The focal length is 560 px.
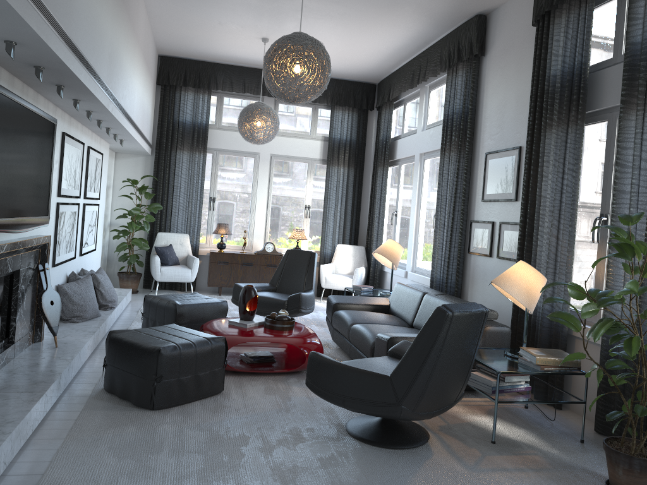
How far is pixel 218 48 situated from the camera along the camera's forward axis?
733 cm

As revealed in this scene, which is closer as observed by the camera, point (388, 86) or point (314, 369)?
point (314, 369)

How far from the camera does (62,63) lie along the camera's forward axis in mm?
2878

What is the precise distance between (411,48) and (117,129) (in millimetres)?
3518

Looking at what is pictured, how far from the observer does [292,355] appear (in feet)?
15.5

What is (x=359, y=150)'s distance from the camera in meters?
8.56

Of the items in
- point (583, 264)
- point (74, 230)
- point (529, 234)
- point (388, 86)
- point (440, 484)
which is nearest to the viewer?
point (440, 484)

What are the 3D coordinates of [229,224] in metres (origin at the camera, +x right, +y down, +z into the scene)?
(-1.38, 0.07, 8.26)

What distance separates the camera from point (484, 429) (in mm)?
3368

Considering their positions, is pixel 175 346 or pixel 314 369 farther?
pixel 175 346

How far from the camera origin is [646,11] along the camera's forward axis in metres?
3.32

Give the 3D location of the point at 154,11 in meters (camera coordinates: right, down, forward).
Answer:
(-1.84, -2.28, 6.11)

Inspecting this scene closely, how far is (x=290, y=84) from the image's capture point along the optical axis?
3931 millimetres

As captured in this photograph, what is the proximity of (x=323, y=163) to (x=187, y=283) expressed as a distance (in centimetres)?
268

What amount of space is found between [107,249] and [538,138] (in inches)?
234

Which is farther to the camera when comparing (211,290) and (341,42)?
(211,290)

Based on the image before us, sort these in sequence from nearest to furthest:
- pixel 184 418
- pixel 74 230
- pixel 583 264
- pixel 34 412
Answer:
pixel 34 412 < pixel 184 418 < pixel 583 264 < pixel 74 230

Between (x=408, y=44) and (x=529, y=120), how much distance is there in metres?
2.53

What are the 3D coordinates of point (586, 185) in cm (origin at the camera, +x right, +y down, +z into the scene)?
(187, -25, 399)

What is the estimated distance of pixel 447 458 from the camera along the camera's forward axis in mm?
2908

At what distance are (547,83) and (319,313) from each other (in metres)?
3.91

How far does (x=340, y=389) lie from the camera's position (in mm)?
2938

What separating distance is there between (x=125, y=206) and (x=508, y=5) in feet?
18.3
